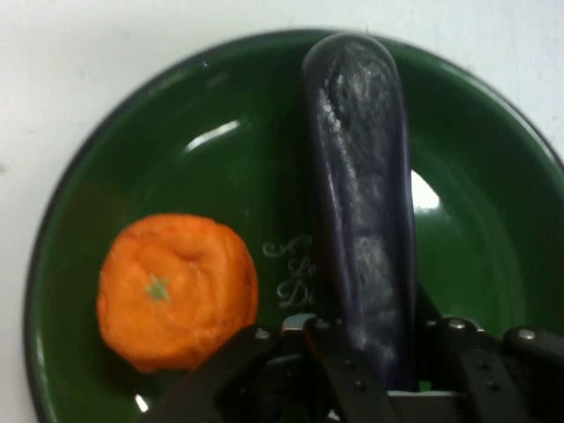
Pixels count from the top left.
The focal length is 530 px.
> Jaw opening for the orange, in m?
approx. 0.057 meters
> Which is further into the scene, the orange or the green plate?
the green plate
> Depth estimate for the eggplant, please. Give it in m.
approx. 0.165 meters
